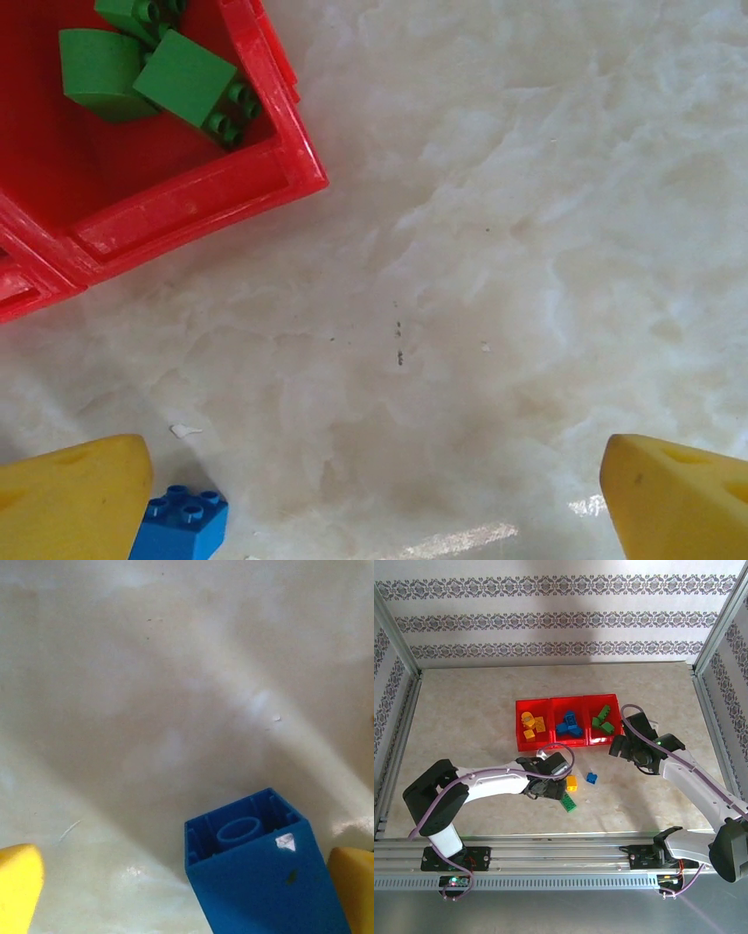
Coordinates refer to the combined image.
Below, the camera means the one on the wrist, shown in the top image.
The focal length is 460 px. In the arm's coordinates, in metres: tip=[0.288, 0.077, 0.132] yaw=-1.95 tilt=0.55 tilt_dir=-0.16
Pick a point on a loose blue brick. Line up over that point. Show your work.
Loose blue brick: at (181, 523)
Going straight down, the gripper lands at: (409, 380)
Gap right in the image ≈ -0.096 m
Gap up in the image ≈ -0.058 m
Image right, in the arm's axes = (cos(yaw), sin(yaw)) = (cos(-1.95), sin(-1.95)) = (-0.370, -0.929)
Image up, in the arm's axes = (-sin(yaw), cos(yaw)) = (0.929, -0.370)
Move = gap right × image right + gap up × image up = -0.096 × (-0.370, -0.929) + (-0.058) × (0.929, -0.370) = (-0.018, 0.111) m
Target = tip + move = (0.288, 0.077) + (-0.018, 0.111) = (0.270, 0.188) m
Length of the move = √((-0.018)² + 0.111²) = 0.112 m
Lined up to begin with (within 0.02 m)? 0.112 ≥ 0.02, so no
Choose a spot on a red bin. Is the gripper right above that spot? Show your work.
Red bin: at (188, 199)
Going straight down, the gripper lands at: (409, 380)
Gap right in the image ≈ -0.088 m
Gap up in the image ≈ 0.079 m
Image right, in the arm's axes = (cos(yaw), sin(yaw)) = (cos(-1.95), sin(-1.95)) = (-0.370, -0.929)
Image up, in the arm's axes = (-sin(yaw), cos(yaw)) = (0.929, -0.370)
Move = gap right × image right + gap up × image up = -0.088 × (-0.370, -0.929) + 0.079 × (0.929, -0.370) = (0.106, 0.053) m
Target = tip + move = (0.288, 0.077) + (0.106, 0.053) = (0.394, 0.130) m
Length of the move = √(0.106² + 0.053²) = 0.119 m
Lined up (within 0.02 m)? 0.119 ≥ 0.02, so no
